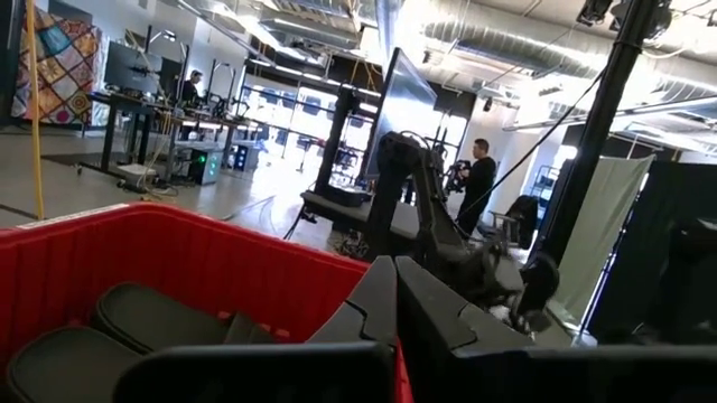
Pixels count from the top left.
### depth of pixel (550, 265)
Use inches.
27.5 in, roughly.

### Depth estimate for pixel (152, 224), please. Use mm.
Depth: 535 mm.

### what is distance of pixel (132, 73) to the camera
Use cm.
About 353.6 cm.

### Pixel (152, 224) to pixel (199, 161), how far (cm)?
My estimate is 430.4 cm.

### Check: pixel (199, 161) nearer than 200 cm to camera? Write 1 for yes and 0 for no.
0

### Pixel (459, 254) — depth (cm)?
Estimated at 54.9 cm.

